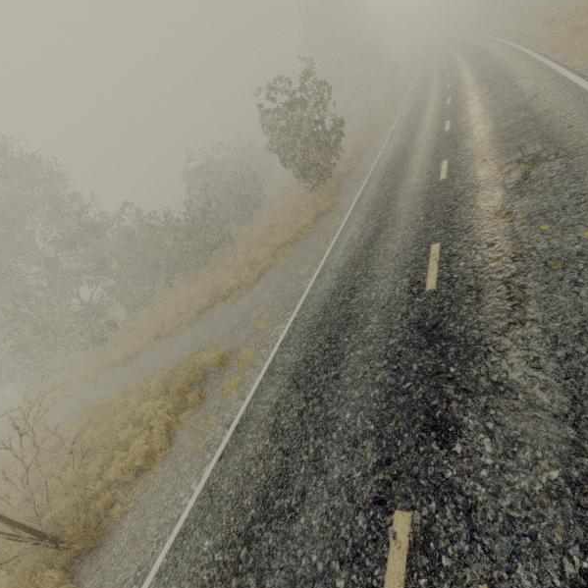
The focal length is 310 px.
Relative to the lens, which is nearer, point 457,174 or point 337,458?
point 337,458

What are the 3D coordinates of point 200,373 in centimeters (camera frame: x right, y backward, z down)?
(-258, -882, 220)

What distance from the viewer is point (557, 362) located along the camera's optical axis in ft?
10.9

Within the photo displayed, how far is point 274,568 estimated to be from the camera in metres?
3.49

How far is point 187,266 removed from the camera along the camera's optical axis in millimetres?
21644

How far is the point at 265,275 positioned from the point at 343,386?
8.60 meters

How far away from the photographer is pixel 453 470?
10.3 ft

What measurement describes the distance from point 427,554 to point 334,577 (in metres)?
0.95

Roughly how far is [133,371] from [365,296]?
11883 mm

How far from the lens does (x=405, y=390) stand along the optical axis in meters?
4.18

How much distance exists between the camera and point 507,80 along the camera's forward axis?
1278 centimetres

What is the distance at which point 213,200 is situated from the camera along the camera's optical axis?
26400 millimetres

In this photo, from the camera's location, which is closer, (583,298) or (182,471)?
(583,298)

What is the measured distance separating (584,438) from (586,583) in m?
1.07

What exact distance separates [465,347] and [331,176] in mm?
16260

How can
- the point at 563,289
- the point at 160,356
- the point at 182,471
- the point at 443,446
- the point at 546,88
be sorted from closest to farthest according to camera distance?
1. the point at 443,446
2. the point at 563,289
3. the point at 182,471
4. the point at 546,88
5. the point at 160,356

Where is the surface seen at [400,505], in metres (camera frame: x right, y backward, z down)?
(1.07, -3.19, 2.13)

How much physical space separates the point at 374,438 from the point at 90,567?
5.79 metres

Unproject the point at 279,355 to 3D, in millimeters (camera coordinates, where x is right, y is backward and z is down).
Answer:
(-320, -7011, 1366)

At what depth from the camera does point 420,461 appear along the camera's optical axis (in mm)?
3384

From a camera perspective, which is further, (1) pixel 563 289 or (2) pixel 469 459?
(1) pixel 563 289

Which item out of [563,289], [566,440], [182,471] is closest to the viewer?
[566,440]
